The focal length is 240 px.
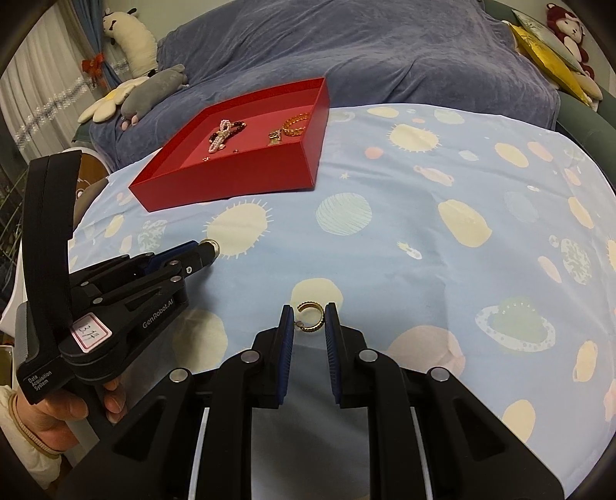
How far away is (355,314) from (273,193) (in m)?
0.140

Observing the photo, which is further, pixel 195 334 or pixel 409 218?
pixel 409 218

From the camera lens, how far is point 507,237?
5.57 inches

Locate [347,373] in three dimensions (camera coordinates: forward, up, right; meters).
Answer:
(0.073, -0.043, 0.013)

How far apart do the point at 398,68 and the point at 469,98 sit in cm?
26.1

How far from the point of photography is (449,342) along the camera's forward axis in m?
0.114

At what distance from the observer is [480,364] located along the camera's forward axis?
9.9 centimetres

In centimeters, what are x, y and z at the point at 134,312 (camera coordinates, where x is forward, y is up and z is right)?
(8.9, -3.0, -8.4)

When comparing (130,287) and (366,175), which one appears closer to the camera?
(130,287)

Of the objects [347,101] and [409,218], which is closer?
[409,218]

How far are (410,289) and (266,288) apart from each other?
9.8cm

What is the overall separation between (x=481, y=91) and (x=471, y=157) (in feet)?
2.149

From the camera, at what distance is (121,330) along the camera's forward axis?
76mm

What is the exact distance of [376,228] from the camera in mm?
176

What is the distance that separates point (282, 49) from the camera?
794mm

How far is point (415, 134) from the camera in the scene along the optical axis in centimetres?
24.7

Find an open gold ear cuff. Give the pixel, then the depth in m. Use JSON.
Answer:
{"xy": [310, 316], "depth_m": 0.146}

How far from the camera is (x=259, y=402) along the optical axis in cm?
6.6
